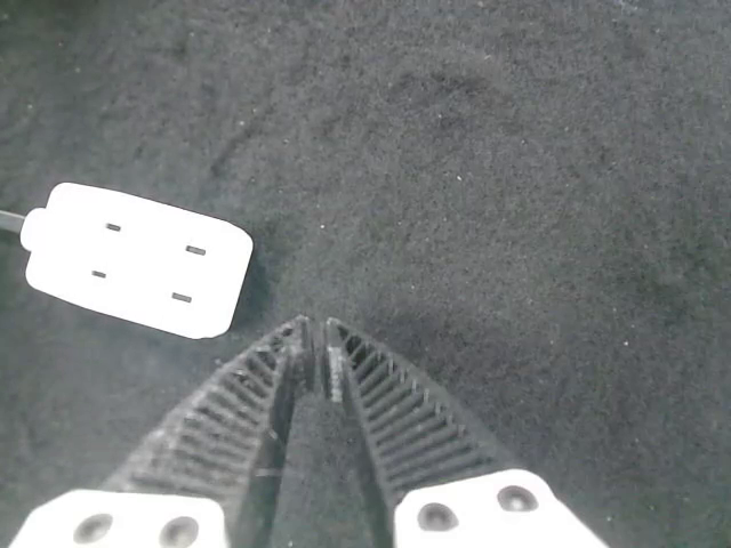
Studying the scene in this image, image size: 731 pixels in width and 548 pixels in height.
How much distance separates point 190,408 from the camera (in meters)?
0.096

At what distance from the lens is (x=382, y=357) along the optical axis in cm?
11.4

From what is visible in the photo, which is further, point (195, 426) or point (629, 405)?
point (629, 405)

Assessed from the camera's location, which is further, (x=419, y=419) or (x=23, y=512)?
(x=23, y=512)

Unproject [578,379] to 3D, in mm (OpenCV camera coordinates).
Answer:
(63, 33, 150)

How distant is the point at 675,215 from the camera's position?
156 mm

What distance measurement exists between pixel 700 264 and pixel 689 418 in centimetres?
4.5

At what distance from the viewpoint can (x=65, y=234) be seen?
13.1 centimetres

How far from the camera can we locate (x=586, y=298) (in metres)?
0.152

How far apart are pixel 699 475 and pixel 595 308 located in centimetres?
5.6

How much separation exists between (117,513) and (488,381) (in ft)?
0.340

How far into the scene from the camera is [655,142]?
15.8 centimetres

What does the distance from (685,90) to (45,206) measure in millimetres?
193

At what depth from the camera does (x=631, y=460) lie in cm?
14.8

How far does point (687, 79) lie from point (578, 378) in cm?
9.8

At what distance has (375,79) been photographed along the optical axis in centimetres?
15.5

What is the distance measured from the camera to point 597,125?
157mm

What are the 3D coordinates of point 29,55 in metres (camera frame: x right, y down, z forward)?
(-0.095, -0.061, 0.150)

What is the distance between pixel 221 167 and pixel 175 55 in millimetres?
36

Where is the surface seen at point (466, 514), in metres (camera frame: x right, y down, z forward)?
(0.015, 0.036, 0.075)
